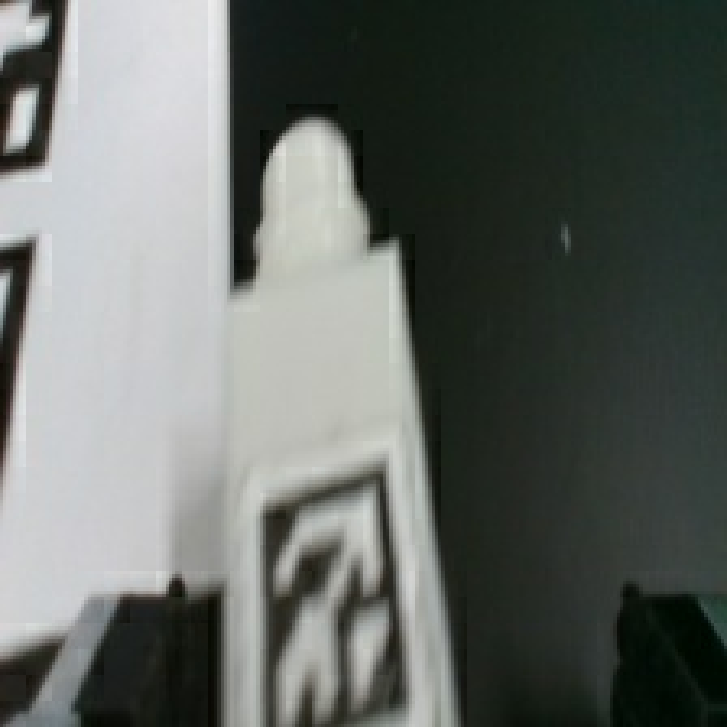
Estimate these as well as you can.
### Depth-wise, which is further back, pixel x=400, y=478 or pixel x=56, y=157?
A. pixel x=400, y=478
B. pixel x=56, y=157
B.

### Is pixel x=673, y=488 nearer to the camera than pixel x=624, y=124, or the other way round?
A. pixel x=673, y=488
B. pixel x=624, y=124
A.

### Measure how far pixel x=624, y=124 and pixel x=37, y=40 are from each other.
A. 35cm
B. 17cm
B.

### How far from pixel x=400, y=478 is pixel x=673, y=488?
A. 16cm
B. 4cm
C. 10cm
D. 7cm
D.

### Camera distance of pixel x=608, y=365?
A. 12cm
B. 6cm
A.

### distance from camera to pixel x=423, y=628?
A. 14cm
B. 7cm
B.

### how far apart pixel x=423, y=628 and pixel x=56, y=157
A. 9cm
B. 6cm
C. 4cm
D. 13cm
D.

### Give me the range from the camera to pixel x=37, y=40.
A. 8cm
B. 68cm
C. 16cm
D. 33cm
C.

